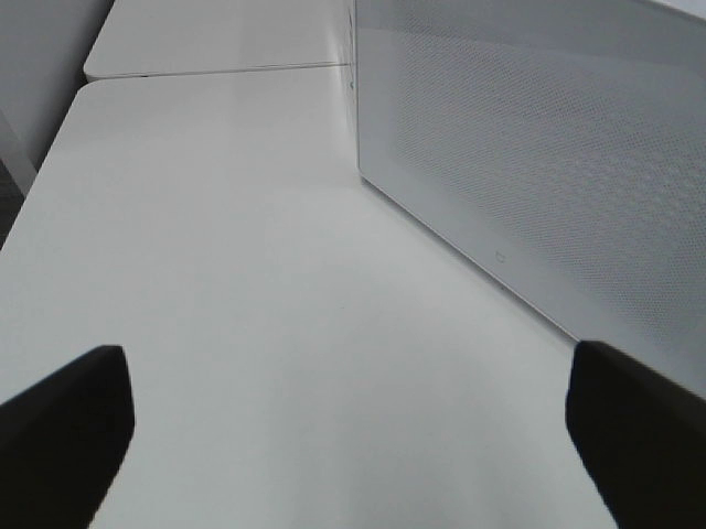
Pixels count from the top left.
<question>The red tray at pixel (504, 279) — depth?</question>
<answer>not visible</answer>
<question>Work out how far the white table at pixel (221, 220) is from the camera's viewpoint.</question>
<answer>520 mm</answer>
